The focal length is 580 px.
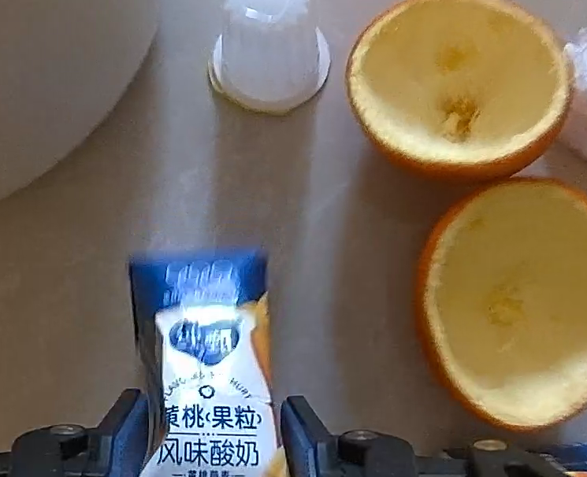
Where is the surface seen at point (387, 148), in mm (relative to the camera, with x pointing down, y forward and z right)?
(-28, 183, 30)

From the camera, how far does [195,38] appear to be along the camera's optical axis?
242 mm

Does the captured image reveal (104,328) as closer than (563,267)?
No

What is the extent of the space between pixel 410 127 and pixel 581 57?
0.072m

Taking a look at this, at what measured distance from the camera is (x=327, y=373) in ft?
0.721

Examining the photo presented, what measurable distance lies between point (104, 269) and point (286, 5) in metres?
0.124

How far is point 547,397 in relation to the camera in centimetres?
17.5

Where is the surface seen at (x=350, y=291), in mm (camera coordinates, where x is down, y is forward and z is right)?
(20, 225, 22)

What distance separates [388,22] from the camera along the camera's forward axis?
0.202 metres

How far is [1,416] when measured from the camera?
21.5 centimetres

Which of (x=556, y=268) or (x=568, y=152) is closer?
(x=556, y=268)

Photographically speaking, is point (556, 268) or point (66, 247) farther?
point (66, 247)

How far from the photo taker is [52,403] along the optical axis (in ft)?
0.709

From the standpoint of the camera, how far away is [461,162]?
17.7 centimetres

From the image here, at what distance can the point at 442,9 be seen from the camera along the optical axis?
0.653 feet

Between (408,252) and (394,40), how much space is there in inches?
3.15
